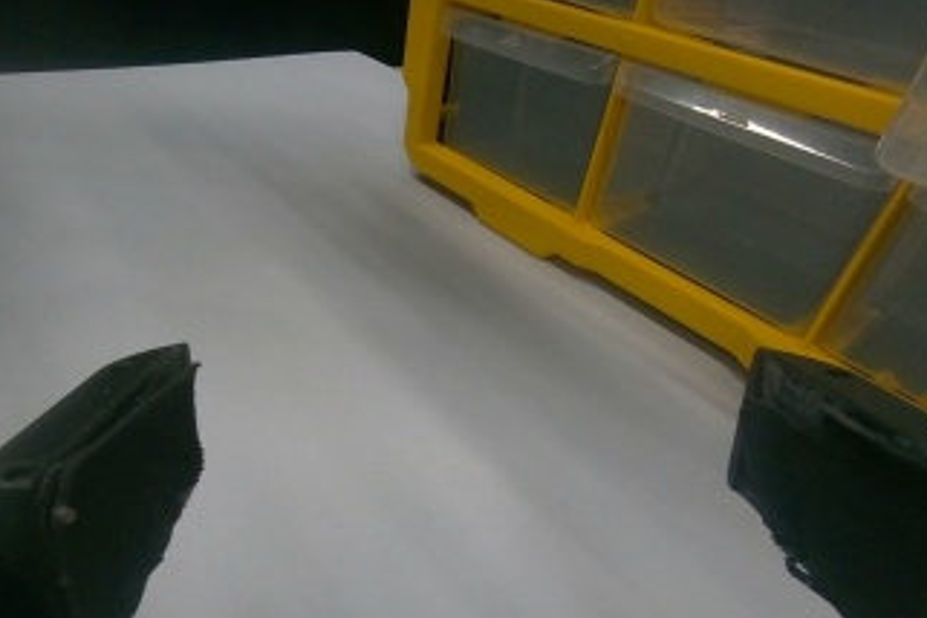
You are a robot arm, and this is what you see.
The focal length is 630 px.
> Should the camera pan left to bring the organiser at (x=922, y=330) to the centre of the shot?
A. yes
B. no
B.
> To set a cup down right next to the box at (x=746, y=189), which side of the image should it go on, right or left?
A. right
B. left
A.
